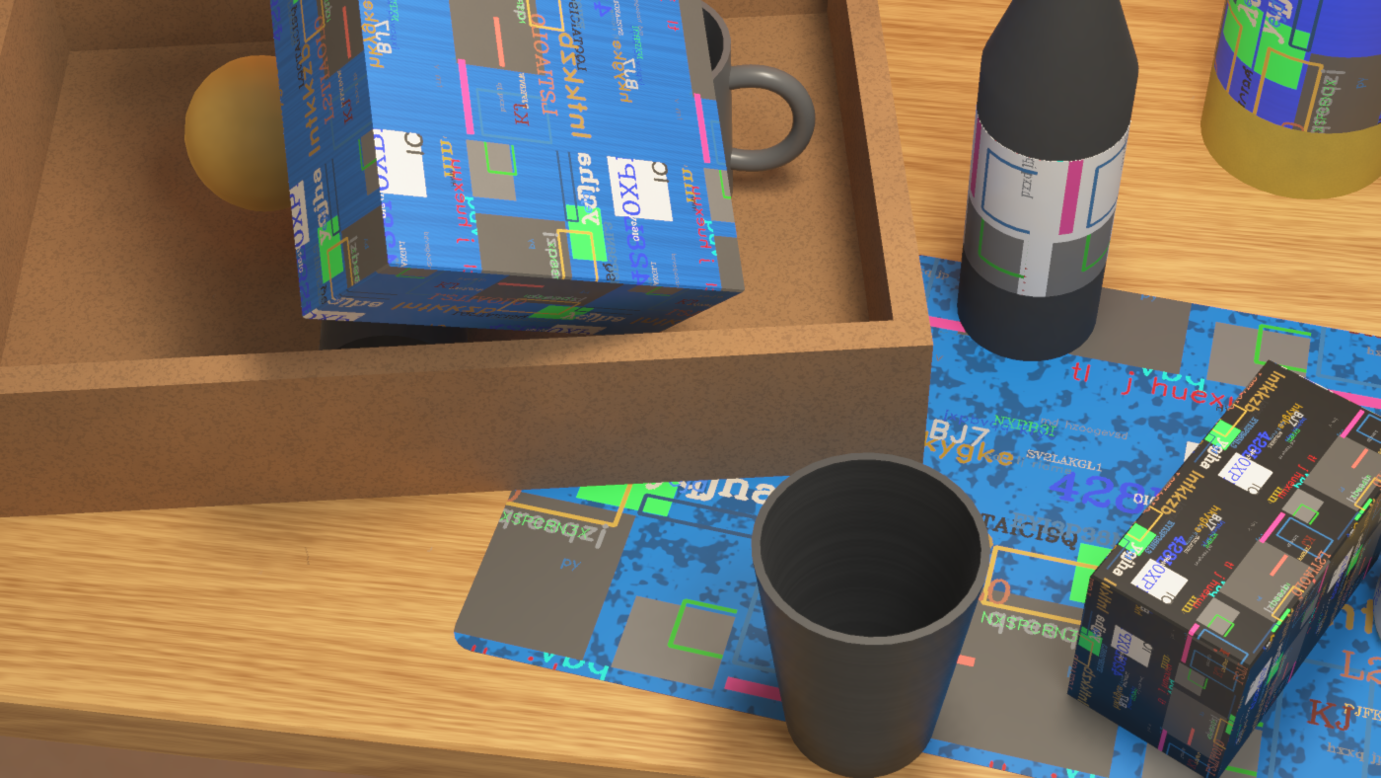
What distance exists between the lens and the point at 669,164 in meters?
0.811

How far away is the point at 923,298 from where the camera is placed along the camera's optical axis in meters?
0.826

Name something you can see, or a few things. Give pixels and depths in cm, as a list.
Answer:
- cup (867, 581): 77.9 cm

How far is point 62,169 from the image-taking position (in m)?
0.993

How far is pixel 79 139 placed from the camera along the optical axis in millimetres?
1006

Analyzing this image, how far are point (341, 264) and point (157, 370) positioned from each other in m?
0.110

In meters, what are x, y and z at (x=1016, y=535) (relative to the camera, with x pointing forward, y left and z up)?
(0.843, -0.129, -0.058)

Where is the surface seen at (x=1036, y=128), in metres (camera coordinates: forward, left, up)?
(0.806, -0.131, 0.098)

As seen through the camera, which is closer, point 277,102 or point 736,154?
point 277,102

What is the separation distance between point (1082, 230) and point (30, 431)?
419 mm

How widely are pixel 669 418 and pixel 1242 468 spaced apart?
218 mm

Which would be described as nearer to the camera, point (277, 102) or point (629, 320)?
point (629, 320)

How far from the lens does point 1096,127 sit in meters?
0.805

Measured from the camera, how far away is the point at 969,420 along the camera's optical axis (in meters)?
0.883

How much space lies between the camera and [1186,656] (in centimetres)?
73.0

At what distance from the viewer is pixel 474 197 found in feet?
2.465

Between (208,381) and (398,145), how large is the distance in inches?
5.31

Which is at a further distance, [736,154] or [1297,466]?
[736,154]
